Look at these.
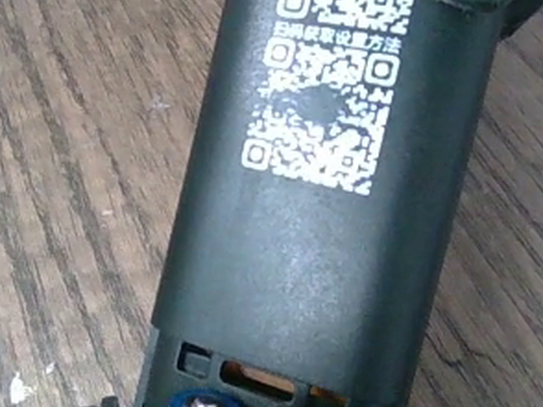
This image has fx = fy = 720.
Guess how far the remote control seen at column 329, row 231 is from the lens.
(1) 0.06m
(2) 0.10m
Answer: (2)
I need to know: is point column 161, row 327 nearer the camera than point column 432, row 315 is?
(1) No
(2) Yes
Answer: (2)
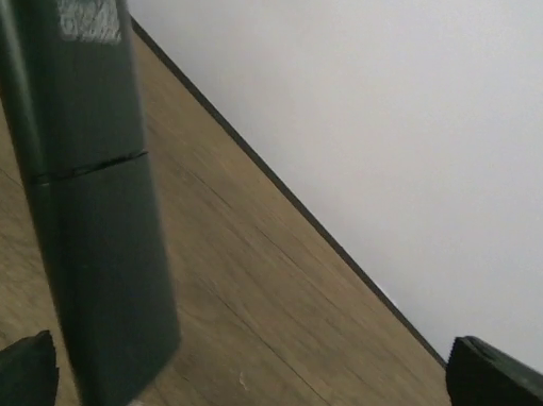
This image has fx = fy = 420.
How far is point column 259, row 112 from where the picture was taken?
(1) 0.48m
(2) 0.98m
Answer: (1)
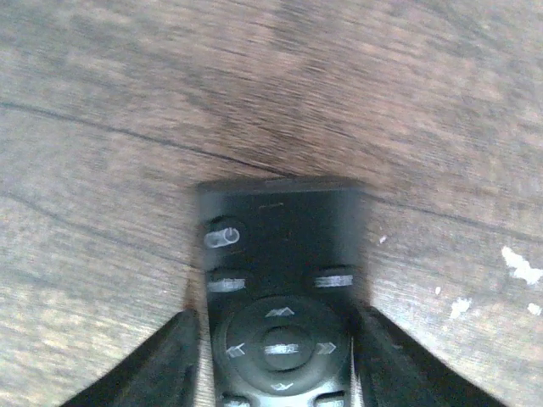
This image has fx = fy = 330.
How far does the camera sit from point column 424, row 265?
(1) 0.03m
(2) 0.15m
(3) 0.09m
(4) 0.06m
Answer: (3)
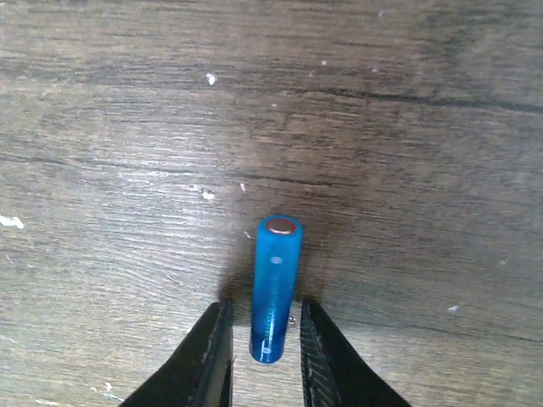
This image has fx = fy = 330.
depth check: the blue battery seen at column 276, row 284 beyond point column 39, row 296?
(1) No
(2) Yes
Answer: (1)
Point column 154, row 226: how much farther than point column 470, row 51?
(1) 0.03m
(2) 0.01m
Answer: (1)
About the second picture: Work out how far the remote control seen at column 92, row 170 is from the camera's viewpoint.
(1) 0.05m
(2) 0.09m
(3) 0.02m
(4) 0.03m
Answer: (2)
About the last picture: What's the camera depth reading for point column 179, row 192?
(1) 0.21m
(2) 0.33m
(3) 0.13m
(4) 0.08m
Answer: (4)
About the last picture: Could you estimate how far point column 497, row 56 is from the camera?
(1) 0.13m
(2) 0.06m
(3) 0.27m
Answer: (2)
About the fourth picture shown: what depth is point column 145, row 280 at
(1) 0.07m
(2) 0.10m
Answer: (2)
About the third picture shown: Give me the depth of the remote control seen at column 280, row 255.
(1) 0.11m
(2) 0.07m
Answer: (2)
